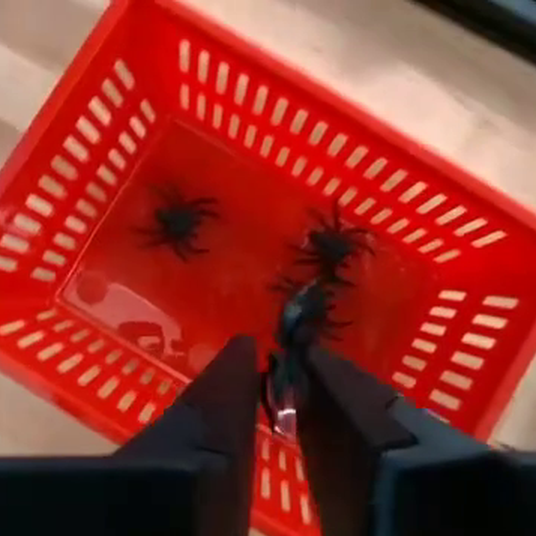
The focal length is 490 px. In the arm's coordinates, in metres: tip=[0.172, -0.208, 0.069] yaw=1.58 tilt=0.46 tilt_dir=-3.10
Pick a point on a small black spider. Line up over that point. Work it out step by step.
Small black spider: at (182, 212)
Spot straight below the gripper: (261, 339)
Offset right in the picture ≈ -0.032 m
Offset up in the picture ≈ 0.049 m
Picture right, in the arm's axes = (cos(yaw), sin(yaw)) = (cos(1.58), sin(1.58)) = (-0.009, 1.000)
Picture up, in the arm's axes = (-sin(yaw), cos(yaw)) = (-1.000, -0.009)
Move = offset right × picture right + offset up × picture up = -0.032 × (-0.009, 1.000) + 0.049 × (-1.000, -0.009) = (-0.049, -0.032) m
Target = tip + move = (0.172, -0.208) + (-0.049, -0.032) = (0.123, -0.240) m
Length of the move = √((-0.049)² + (-0.032)²) = 0.059 m
Lined up before the move (within 0.02 m)? 0.059 ≥ 0.02, so no
